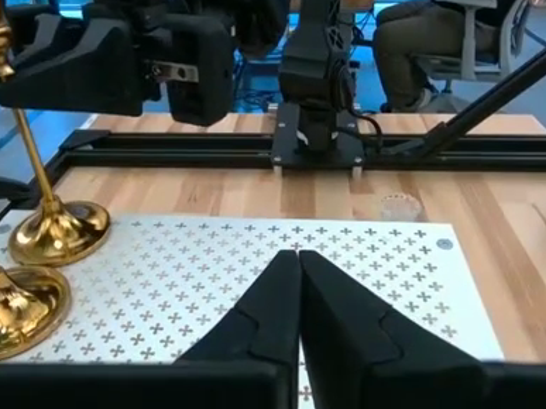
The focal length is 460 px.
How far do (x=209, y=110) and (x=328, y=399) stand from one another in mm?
216

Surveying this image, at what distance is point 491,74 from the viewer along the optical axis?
225.8 centimetres

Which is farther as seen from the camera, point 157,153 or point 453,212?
point 157,153

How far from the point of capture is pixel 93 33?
0.262 metres

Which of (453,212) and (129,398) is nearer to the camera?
(129,398)

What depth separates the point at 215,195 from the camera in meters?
0.623

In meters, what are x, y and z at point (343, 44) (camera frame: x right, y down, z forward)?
(0.090, -0.205, 0.582)

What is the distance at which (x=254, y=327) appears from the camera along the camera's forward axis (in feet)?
0.223

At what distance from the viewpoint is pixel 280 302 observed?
77mm

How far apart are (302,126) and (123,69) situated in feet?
1.323

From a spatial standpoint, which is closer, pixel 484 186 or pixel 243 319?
pixel 243 319

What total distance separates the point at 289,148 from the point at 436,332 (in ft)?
1.463

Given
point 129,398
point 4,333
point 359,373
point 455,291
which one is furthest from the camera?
point 455,291

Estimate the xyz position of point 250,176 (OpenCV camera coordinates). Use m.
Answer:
(-0.033, -0.040, 0.660)

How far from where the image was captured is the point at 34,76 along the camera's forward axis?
23.9 cm

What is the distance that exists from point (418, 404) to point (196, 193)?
0.595m

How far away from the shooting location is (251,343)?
0.063 metres

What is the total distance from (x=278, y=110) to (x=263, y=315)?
686 mm

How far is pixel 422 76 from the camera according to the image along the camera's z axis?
98.56 inches

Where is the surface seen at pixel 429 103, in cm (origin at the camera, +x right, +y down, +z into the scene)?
(88.4, -57.2, 259.7)

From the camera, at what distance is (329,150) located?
65.0 centimetres

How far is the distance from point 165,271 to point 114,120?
596mm

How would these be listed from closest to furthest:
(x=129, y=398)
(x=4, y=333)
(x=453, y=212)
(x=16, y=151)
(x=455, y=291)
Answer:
1. (x=129, y=398)
2. (x=4, y=333)
3. (x=455, y=291)
4. (x=453, y=212)
5. (x=16, y=151)
